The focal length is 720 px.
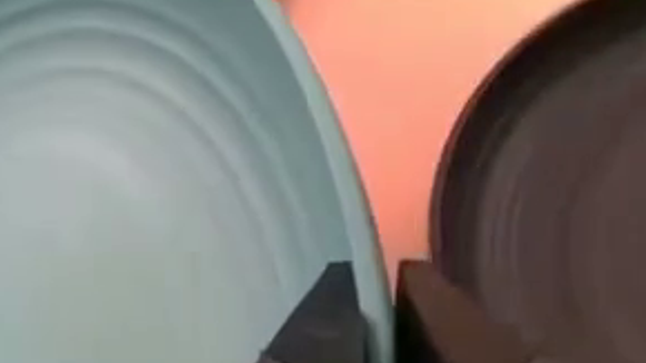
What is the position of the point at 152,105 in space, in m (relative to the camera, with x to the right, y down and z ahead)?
(-0.035, -0.016, 0.149)

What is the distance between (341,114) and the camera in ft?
0.89

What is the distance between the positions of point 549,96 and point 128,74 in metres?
0.13

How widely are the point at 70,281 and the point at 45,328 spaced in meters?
0.01

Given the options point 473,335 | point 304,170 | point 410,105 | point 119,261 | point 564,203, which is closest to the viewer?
point 473,335

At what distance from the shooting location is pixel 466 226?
0.21 meters

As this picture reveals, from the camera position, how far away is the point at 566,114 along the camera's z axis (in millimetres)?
226

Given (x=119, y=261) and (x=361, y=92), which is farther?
(x=361, y=92)

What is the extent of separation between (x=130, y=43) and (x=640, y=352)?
143 millimetres

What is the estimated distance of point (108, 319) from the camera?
0.15m

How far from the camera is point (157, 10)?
0.480ft

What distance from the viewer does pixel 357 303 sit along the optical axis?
0.09m

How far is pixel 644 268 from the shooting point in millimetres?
197

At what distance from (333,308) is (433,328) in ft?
0.04

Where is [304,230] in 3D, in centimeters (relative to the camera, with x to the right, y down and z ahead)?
(-0.3, 0.8, 12.3)

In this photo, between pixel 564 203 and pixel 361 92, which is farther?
pixel 361 92

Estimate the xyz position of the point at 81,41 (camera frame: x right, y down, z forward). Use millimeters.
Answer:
(-53, -31, 159)

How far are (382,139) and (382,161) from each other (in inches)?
0.41

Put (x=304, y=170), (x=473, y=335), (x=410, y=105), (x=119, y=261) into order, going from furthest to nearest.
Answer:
(x=410, y=105) → (x=119, y=261) → (x=304, y=170) → (x=473, y=335)

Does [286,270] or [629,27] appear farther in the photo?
[629,27]

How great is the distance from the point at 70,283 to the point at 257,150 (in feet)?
0.18

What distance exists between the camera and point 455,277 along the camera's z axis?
0.637 feet

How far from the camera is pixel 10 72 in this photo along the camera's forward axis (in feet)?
0.56
